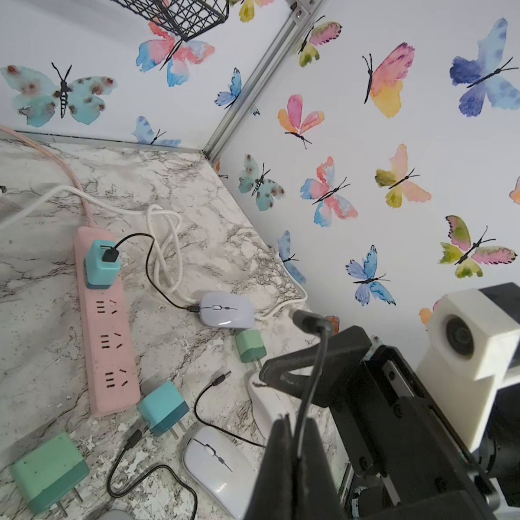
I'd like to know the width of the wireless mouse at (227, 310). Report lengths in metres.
0.060 m

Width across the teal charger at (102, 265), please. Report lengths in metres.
0.043 m

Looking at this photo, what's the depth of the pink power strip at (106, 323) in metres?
0.348 m

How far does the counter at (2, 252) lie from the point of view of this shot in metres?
0.336 m

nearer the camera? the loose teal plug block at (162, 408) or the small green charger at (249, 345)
the loose teal plug block

